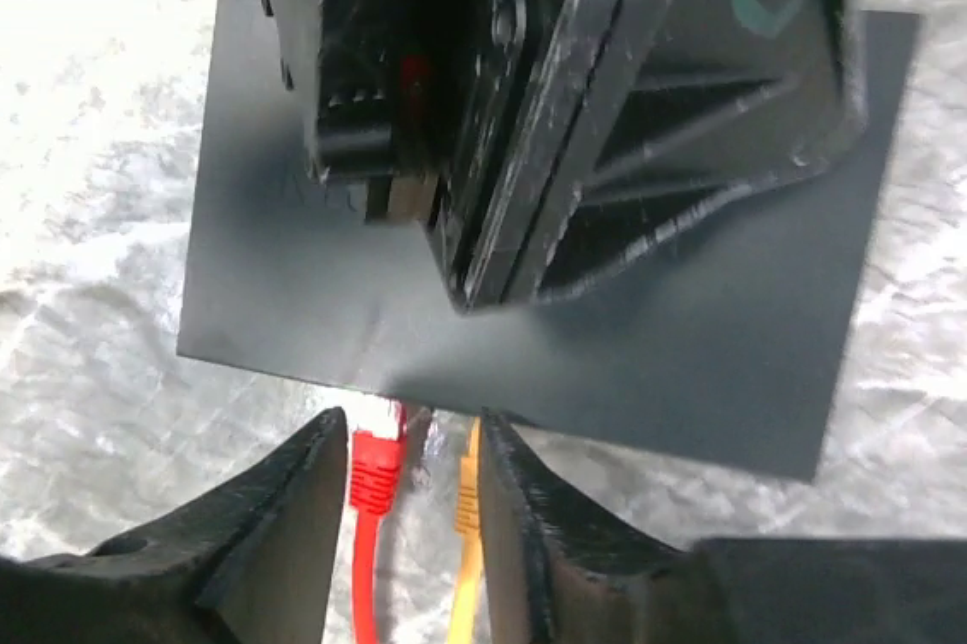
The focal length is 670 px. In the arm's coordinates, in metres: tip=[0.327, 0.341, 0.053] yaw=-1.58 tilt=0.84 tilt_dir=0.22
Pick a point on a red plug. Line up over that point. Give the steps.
Red plug: pixel (373, 458)
Going straight down, the gripper lands at: (427, 416)
Error right in the picture ≈ -0.017 m
Error up in the picture ≈ -0.013 m
Picture right, in the arm's axes = (cos(yaw), sin(yaw)) = (cos(-1.58), sin(-1.58)) = (-0.009, -1.000)
Picture up, in the arm's axes = (-sin(yaw), cos(yaw)) = (1.000, -0.009)
Move = error right × picture right + error up × picture up = -0.017 × (-0.009, -1.000) + (-0.013) × (1.000, -0.009) = (-0.013, 0.017) m
Goal = tip + move = (0.327, 0.341) + (-0.013, 0.017) = (0.314, 0.358) m
Distance to move = √((-0.013)² + 0.017²) = 0.021 m
Lined up to begin with (within 0.02 m)? 0.021 ≥ 0.02, so no
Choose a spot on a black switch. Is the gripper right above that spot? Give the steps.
Black switch: pixel (284, 279)
Going straight down, the gripper lands at: (427, 416)
Error right in the picture ≈ -0.037 m
Error up in the picture ≈ 0.033 m
Picture right, in the arm's axes = (cos(yaw), sin(yaw)) = (cos(-1.58), sin(-1.58)) = (-0.009, -1.000)
Picture up, in the arm's axes = (-sin(yaw), cos(yaw)) = (1.000, -0.009)
Move = error right × picture right + error up × picture up = -0.037 × (-0.009, -1.000) + 0.033 × (1.000, -0.009) = (0.033, 0.037) m
Goal = tip + move = (0.327, 0.341) + (0.033, 0.037) = (0.360, 0.378) m
Distance to move = √(0.033² + 0.037²) = 0.050 m
Lined up (within 0.02 m)? 0.050 ≥ 0.02, so no
